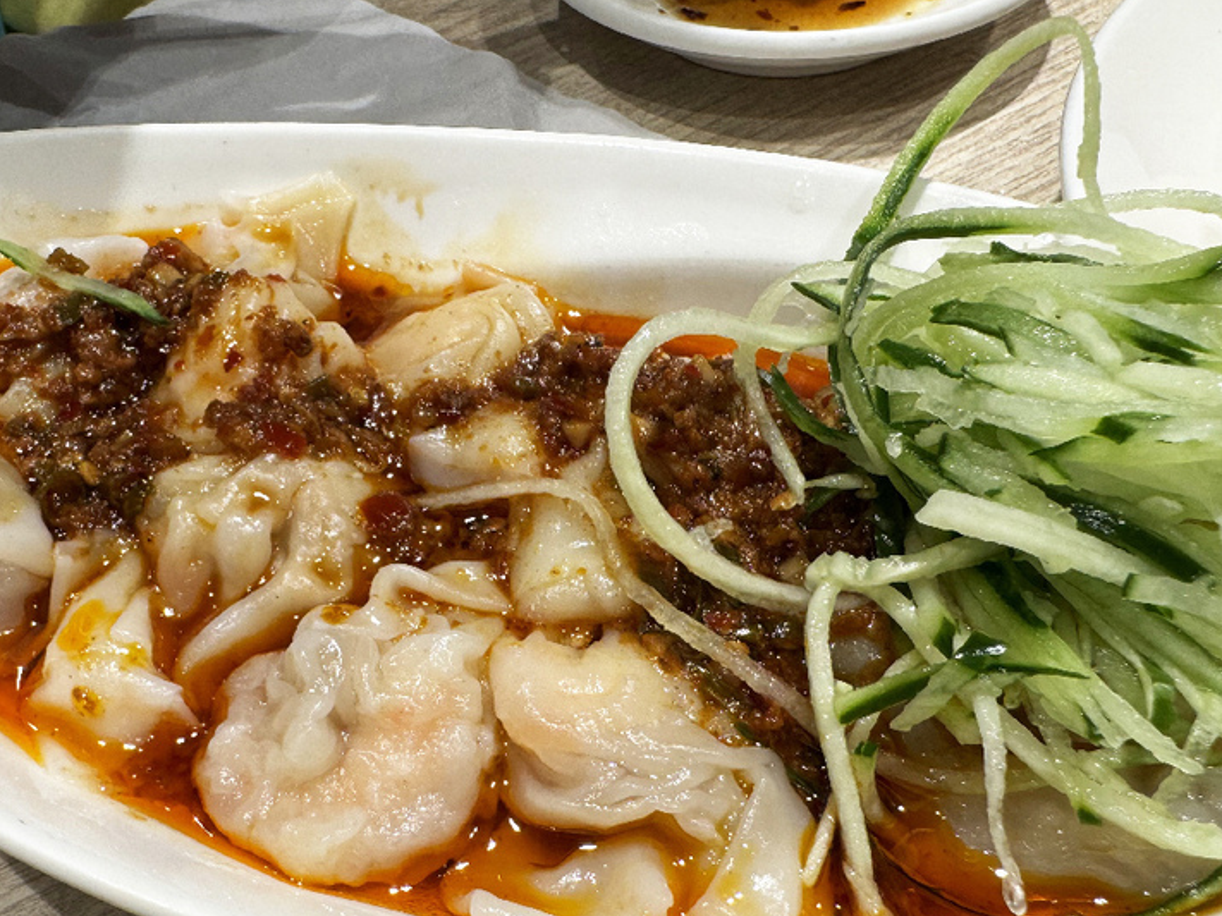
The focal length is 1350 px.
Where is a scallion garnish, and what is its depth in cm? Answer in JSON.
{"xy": [69, 277], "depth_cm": 19.0}
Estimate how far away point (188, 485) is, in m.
0.18
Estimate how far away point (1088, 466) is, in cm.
15.1
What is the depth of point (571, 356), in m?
0.19
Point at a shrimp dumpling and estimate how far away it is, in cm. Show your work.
Location: (363, 734)
Edges: (260, 853), (490, 580)
Apparent span = sqrt((490 - 260)**2 + (853 - 580)**2) = 357 px
True span ~ 4.5 cm
Distance from the camera = focal length * true span / apparent span = 1350 * 4.5 / 357 = 17.0 cm
